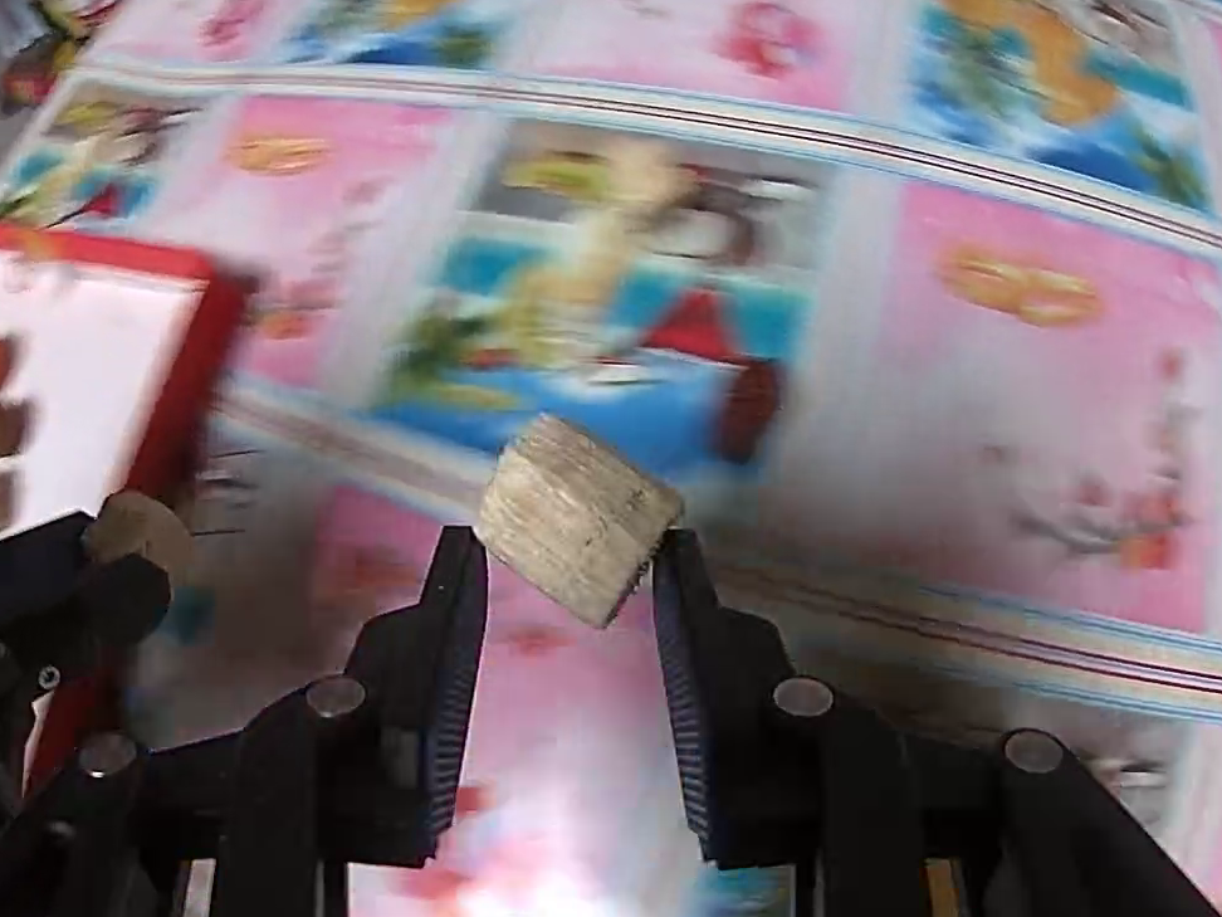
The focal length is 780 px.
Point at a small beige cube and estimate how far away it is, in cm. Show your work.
Location: (566, 512)
Opposite edges: (528, 579), (614, 450)
Span in the image = √((614 - 528)² + (579 - 450)²) = 155 px
Actual span ≈ 2.3 cm
Distance from the camera = focal length × actual span / span in the image = 780 × 2.3 / 155 = 11.6 cm
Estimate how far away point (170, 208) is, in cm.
30.9
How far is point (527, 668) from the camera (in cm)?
19.3
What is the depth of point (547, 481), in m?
0.112
